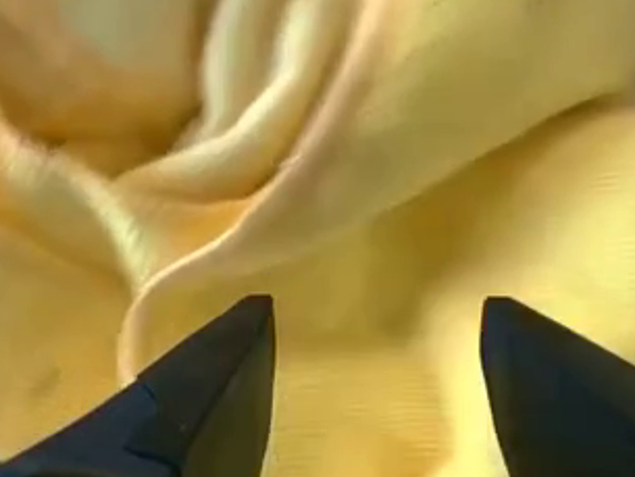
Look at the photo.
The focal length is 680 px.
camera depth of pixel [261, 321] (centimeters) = 9.4
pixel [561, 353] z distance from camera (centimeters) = 8.4
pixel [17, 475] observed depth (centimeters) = 3.5
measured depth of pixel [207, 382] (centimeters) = 7.4
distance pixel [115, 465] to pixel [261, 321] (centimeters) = 3.8
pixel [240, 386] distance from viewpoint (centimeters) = 7.8
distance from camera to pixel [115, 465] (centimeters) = 5.8
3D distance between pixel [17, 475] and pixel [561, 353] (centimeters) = 6.7
